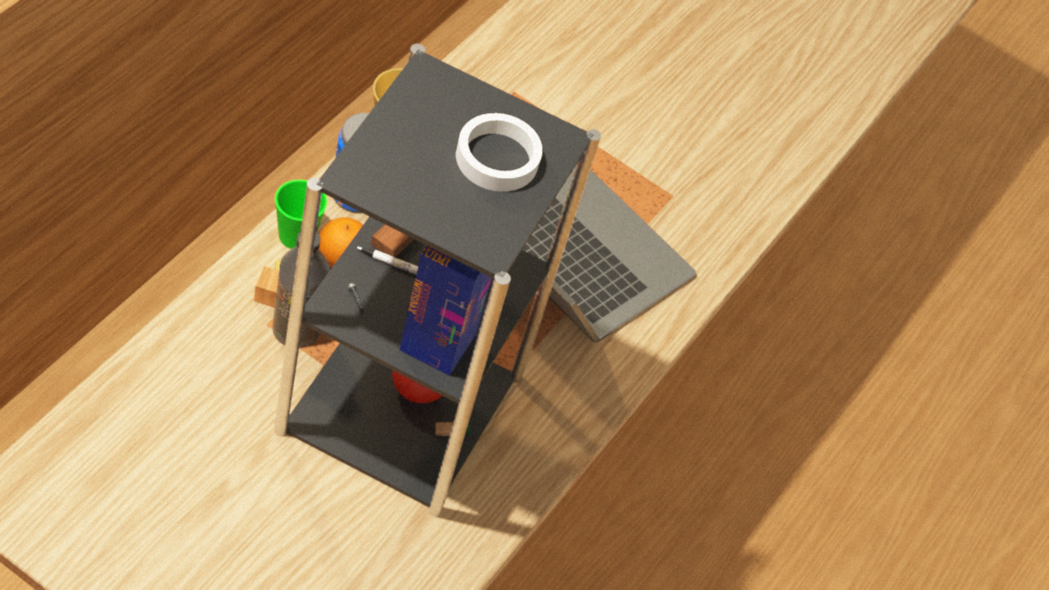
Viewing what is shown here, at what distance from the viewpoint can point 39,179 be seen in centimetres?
273.1

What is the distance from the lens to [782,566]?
10.388 feet

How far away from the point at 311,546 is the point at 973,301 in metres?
1.728

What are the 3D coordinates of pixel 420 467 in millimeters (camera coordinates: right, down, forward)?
(-137, 228, 2429)

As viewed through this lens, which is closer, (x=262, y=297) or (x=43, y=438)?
(x=43, y=438)

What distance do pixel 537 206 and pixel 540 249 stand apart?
0.616 metres

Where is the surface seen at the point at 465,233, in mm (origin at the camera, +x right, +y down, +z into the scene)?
(-65, -68, 2019)

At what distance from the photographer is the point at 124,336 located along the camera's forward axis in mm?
3199

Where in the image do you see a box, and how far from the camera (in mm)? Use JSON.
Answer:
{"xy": [443, 310], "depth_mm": 2124}

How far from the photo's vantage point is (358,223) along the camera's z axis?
257.9cm

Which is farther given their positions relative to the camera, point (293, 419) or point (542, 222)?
point (542, 222)

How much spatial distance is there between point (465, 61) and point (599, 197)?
0.327 m

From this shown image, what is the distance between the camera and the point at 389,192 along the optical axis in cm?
203.3

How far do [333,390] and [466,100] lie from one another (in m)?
0.526

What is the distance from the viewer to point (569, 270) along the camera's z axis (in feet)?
8.736

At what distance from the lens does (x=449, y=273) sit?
2.070m

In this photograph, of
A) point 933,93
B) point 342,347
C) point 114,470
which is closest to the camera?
point 114,470

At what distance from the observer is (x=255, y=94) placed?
3.205 metres
